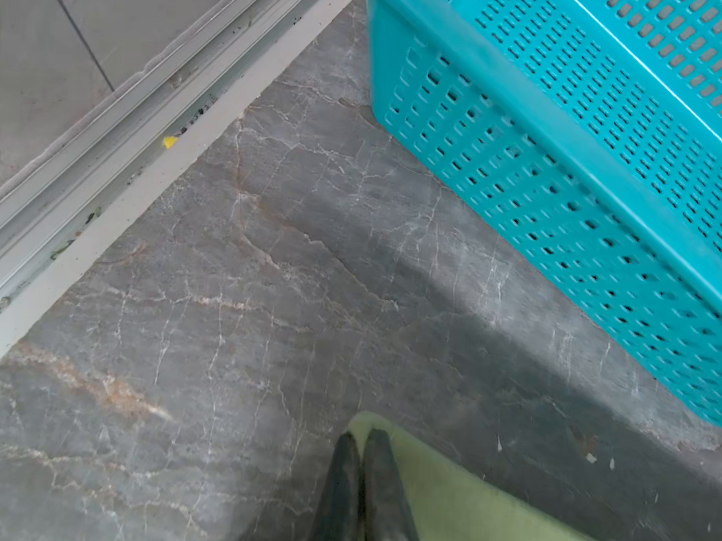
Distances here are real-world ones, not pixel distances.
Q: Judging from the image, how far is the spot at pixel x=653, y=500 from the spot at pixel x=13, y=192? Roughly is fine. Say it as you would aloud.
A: four hundred six millimetres
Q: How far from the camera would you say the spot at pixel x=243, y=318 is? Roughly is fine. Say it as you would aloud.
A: one hundred seventy-nine millimetres
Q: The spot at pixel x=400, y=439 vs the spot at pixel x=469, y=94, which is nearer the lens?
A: the spot at pixel x=469, y=94
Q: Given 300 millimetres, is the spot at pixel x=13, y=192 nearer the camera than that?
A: yes
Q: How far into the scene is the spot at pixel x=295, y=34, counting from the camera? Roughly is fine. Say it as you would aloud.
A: two hundred twenty-three millimetres
